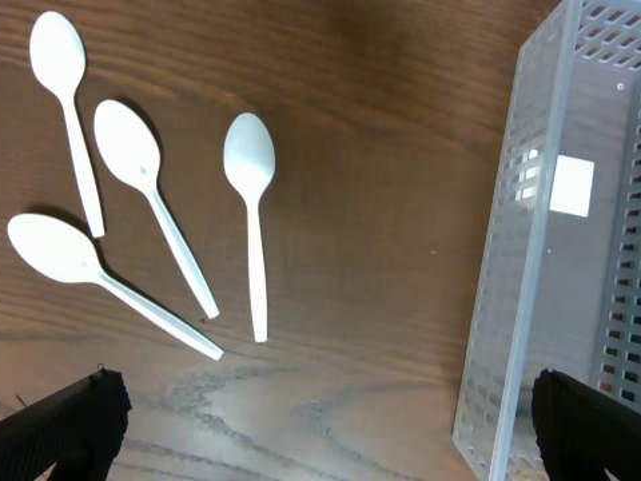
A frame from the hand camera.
Estimate the real-world distance between pixel (36,134) and pixel (500,374). Answer in millimeters. Number only.
356
I'd like the distance from the camera to pixel (500,374). Answer in millimeters. Number only.
265
Is the separation between pixel (556,402) and the camera under 40 millimetres? True or false?
False
Pixel (36,134) — depth? Answer in millimeters. Number only.
312
What's the depth of pixel (410,361) in this frame? Answer in millimeters. Number only.
327
